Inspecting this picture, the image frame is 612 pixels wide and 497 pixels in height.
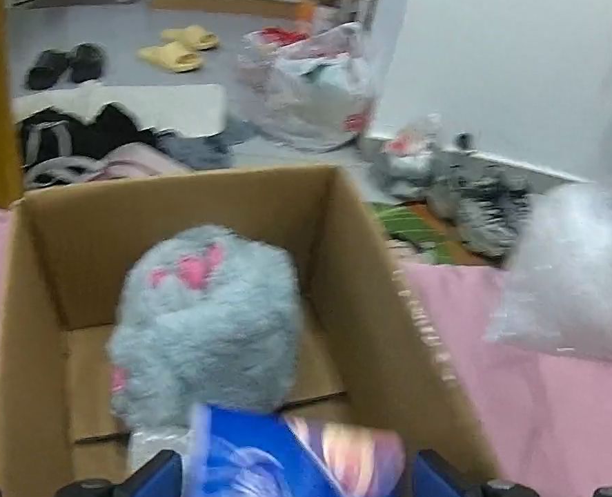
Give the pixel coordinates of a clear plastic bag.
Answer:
(575, 277)

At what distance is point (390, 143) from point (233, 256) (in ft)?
3.468

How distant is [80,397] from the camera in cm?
22.4

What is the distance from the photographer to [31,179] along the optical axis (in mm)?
905

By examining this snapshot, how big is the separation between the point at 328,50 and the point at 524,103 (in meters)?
0.521

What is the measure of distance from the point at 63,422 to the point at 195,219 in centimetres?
11.0

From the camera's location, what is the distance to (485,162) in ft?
4.165

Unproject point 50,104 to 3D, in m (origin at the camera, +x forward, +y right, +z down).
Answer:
(1.244, -0.682, -0.417)

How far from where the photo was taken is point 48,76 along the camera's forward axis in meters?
1.381

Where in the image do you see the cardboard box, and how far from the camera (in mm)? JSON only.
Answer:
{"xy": [375, 264], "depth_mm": 215}

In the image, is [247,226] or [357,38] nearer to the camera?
[247,226]

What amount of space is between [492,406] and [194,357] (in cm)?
17.9

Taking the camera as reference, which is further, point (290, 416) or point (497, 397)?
point (497, 397)

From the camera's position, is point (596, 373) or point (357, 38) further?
point (357, 38)

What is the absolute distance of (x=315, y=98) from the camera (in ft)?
3.882

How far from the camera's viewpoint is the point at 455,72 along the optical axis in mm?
1182

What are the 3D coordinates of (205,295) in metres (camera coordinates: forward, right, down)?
(0.207, -0.041, 0.018)

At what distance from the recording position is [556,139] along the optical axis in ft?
4.281

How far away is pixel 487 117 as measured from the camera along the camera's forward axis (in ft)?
4.164
